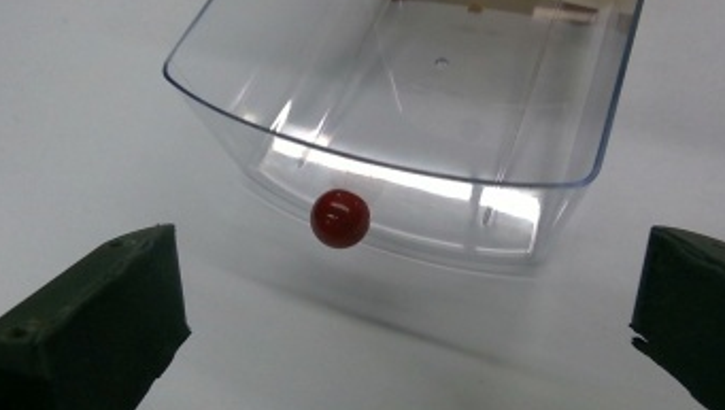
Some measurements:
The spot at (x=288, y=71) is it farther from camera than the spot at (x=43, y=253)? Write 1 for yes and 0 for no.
1
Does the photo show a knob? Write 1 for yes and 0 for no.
1
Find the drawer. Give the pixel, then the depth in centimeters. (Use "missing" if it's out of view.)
(x=398, y=105), 20.4 centimetres
